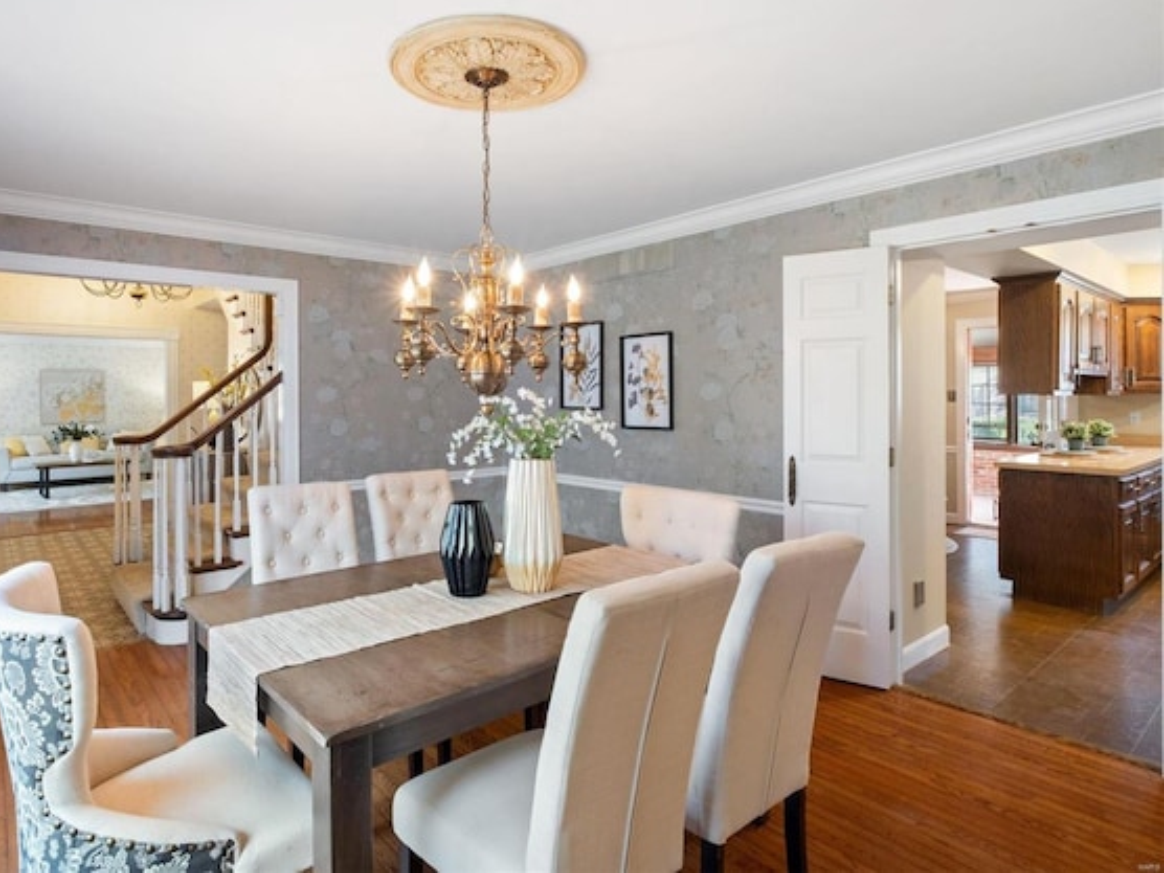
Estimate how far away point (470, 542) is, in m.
2.07
